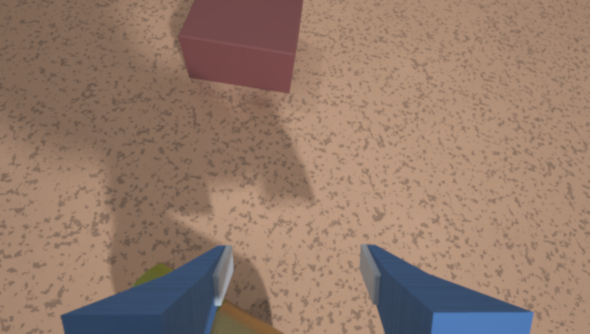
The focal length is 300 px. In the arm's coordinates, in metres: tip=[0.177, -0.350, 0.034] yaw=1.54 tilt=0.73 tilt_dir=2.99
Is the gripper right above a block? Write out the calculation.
Block: at (242, 42)
Going straight down, the gripper lands at: (289, 270)
Gap right in the image ≈ -0.032 m
Gap up in the image ≈ 0.122 m
Image right, in the arm's axes = (cos(yaw), sin(yaw)) = (cos(1.54), sin(1.54)) = (0.031, 1.000)
Image up, in the arm's axes = (-sin(yaw), cos(yaw)) = (-1.000, 0.031)
Move = gap right × image right + gap up × image up = -0.032 × (0.031, 1.000) + 0.122 × (-1.000, 0.031) = (-0.123, -0.028) m
New position = tip + move = (0.177, -0.350) + (-0.123, -0.028) = (0.054, -0.378) m
Length of the move = √((-0.123)² + (-0.028)²) = 0.126 m
Lined up (within 0.02 m)? 0.126 ≥ 0.02, so no
